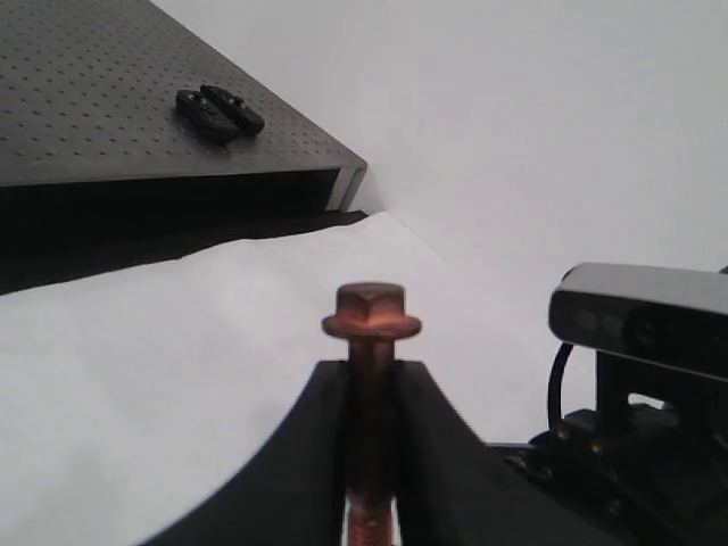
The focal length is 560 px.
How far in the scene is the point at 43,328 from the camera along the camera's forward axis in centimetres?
41.2

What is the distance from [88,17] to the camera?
2.760 feet

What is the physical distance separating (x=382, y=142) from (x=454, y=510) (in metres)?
0.804

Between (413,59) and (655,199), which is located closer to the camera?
(655,199)

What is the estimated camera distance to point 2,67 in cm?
59.0

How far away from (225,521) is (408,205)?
78.7 centimetres

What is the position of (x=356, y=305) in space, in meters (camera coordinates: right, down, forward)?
(-0.002, 0.011, 0.110)

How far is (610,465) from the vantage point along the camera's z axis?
178 millimetres

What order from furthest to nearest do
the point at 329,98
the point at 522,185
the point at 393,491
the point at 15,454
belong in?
the point at 329,98 → the point at 522,185 → the point at 15,454 → the point at 393,491

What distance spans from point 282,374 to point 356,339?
1.273ft

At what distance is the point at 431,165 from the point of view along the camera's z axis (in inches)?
31.65

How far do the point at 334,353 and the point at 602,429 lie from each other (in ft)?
1.172

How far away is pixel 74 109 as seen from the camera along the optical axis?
0.586 metres

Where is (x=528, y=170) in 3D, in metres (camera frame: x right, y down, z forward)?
(0.209, -0.101, 0.720)

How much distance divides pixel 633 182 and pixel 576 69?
14.7cm

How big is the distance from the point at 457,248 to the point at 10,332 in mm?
560

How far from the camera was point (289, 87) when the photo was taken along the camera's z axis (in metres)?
0.932

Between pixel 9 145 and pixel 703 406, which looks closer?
pixel 703 406

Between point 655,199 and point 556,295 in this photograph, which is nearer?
point 556,295

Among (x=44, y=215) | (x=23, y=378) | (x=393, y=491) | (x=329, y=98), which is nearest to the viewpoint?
(x=393, y=491)

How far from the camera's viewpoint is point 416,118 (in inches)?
31.58

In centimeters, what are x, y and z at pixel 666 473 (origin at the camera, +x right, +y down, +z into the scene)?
(9.7, 7.3, 18.3)

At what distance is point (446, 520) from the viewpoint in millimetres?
64
